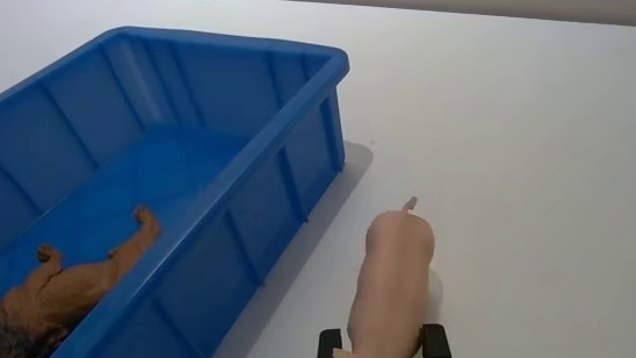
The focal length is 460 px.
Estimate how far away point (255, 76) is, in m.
0.282
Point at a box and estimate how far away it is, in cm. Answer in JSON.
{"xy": [284, 174], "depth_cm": 22.8}
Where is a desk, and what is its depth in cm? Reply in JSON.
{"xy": [557, 121], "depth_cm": 31.2}
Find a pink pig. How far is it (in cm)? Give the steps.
Location: (394, 279)
Edges: (351, 311), (422, 323)
Apparent size = √((422 − 351)² + (323 − 311)²) = 72 px
Actual size ≈ 2.8 cm
Depth = focal length × actual size / apparent size = 460 × 2.8 / 72 = 17.9 cm
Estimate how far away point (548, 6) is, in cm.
41.5
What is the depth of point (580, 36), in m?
0.385
